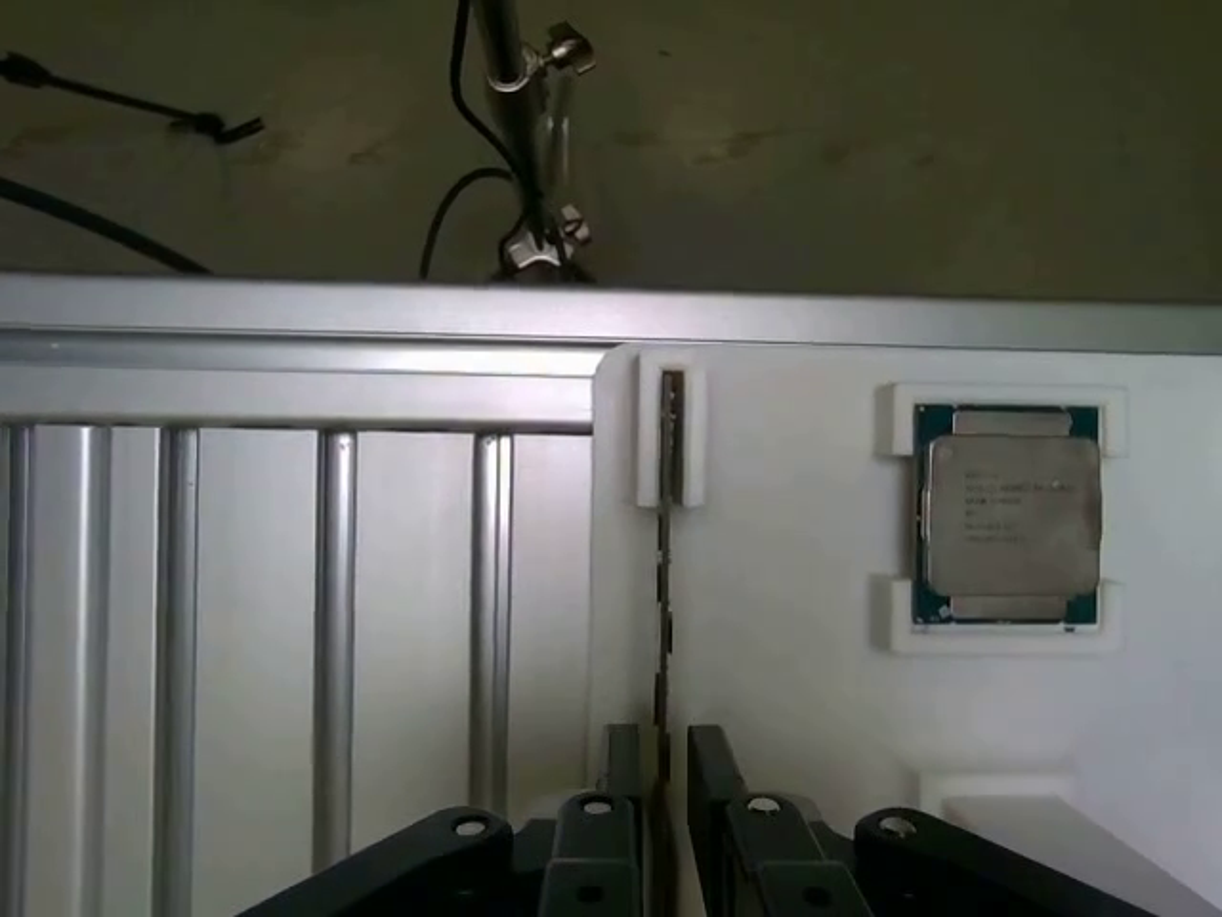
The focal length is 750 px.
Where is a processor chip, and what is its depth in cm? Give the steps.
Pixel: (1007, 476)
Opposite edges: (1006, 621), (1010, 407)
Apparent size = √((1010 − 1006)² + (621 − 407)²) = 214 px
Actual size ≈ 5.0 cm
Distance = focal length × actual size / apparent size = 750 × 5.0 / 214 = 17.5 cm
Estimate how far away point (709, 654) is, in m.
0.185
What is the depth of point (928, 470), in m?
0.176
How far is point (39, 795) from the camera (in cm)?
18.6
